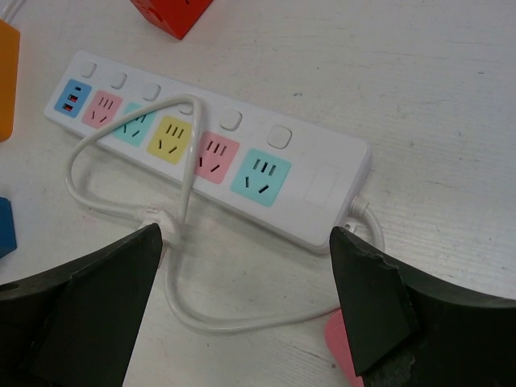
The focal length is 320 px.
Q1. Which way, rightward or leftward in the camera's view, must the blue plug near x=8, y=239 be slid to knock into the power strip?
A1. rightward

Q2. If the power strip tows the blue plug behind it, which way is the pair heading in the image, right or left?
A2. right

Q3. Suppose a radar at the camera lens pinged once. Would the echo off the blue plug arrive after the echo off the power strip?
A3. yes

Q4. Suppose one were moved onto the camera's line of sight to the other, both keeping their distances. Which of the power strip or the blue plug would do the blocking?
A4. the power strip

